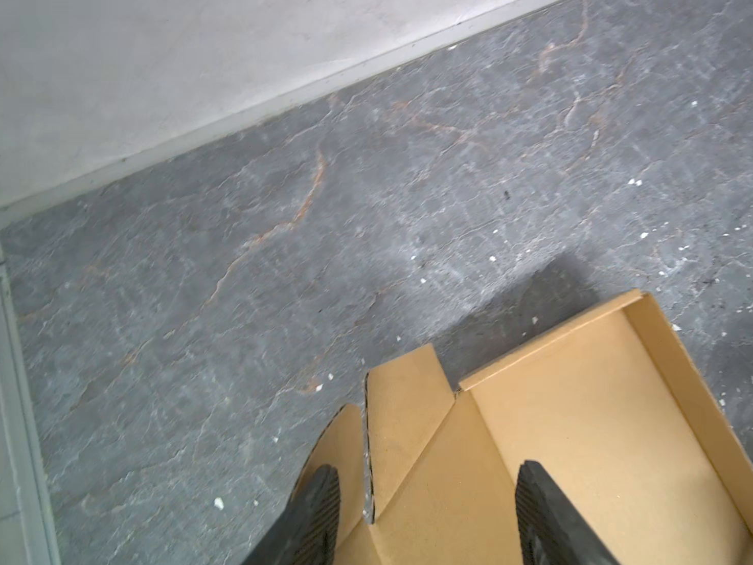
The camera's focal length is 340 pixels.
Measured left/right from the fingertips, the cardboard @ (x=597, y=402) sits 154 mm to the right.
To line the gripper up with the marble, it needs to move 266 mm to the right.
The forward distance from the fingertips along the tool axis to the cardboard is 168 mm.
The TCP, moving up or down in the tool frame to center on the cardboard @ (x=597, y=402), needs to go 133 mm down.
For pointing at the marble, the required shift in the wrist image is up.
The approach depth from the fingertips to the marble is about 316 mm.
